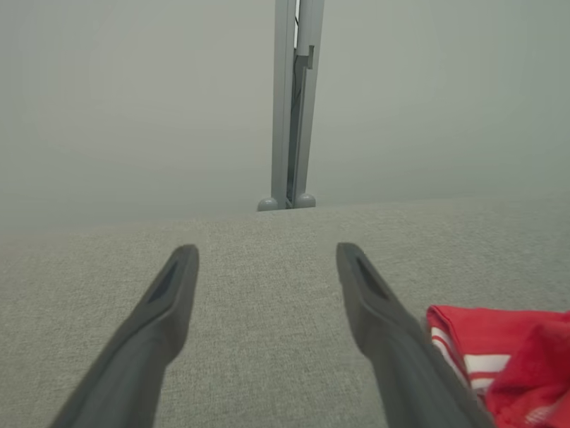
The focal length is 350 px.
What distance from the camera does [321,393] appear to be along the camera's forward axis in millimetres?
178

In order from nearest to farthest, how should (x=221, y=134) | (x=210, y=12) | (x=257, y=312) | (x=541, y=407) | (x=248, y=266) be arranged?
1. (x=541, y=407)
2. (x=257, y=312)
3. (x=248, y=266)
4. (x=210, y=12)
5. (x=221, y=134)

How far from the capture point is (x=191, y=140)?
0.591 metres

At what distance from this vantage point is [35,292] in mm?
245

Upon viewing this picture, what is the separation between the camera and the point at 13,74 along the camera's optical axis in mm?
493

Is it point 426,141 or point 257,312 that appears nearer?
point 257,312

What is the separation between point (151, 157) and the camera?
59.2 cm

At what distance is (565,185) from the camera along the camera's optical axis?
0.786m

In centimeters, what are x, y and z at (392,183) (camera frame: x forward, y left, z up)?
(72.0, -22.1, 6.2)

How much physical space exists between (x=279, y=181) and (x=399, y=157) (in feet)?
0.796

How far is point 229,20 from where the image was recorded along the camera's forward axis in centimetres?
51.7

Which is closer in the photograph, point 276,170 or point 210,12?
point 210,12

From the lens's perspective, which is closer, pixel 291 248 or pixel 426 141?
pixel 291 248

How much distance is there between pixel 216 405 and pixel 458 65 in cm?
66.7

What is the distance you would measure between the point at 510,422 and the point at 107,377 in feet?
0.557

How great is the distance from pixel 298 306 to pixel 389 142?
516 mm

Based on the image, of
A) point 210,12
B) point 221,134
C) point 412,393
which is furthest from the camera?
point 221,134

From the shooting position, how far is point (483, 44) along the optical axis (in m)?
0.609

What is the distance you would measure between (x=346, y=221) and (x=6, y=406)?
29.4cm

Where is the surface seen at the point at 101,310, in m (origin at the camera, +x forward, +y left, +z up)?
(0.228, 0.125, -0.066)

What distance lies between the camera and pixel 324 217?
36.2 cm

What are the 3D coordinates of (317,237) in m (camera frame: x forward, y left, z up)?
(0.321, -0.030, -0.022)

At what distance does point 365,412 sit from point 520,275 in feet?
0.610
